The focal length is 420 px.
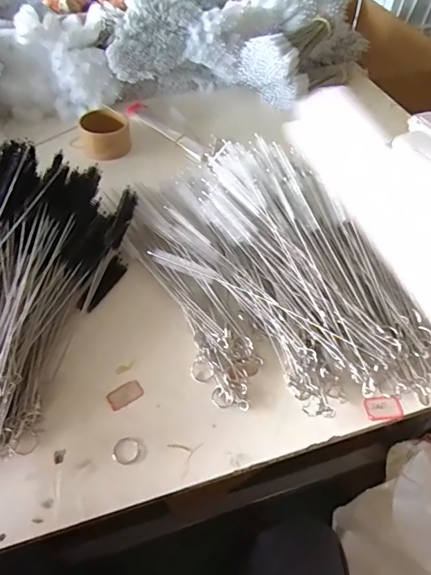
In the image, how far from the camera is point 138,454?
0.40 meters

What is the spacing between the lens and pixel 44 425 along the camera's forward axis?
16.43 inches

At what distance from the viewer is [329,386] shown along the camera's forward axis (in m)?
0.44

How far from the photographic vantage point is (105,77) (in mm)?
702

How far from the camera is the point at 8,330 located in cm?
41.8

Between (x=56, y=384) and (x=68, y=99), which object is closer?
(x=56, y=384)

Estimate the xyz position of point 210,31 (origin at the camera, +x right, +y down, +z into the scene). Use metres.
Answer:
(-0.008, -0.437, 0.714)

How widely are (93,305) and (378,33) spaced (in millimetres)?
1307

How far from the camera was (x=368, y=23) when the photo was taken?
4.379ft

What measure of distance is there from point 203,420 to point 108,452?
0.10 meters

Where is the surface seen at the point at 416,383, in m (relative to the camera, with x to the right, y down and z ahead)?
(0.211, 0.101, 0.441)

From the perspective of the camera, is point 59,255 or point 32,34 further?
point 32,34

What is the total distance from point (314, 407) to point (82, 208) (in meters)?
0.34

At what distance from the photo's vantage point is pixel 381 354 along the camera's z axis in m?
0.45

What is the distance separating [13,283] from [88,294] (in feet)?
0.27

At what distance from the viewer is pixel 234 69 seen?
30.19 inches

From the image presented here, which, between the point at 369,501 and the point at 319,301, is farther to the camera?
the point at 369,501

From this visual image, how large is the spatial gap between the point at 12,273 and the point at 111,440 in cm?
20.4

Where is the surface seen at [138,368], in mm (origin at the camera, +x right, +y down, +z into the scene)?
(-86, 91, 469)

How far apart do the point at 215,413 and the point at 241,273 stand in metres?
0.17

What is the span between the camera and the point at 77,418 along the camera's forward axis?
427 millimetres

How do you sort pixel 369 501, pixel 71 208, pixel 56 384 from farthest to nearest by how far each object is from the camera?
pixel 369 501 → pixel 71 208 → pixel 56 384

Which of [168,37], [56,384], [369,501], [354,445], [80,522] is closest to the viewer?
[80,522]
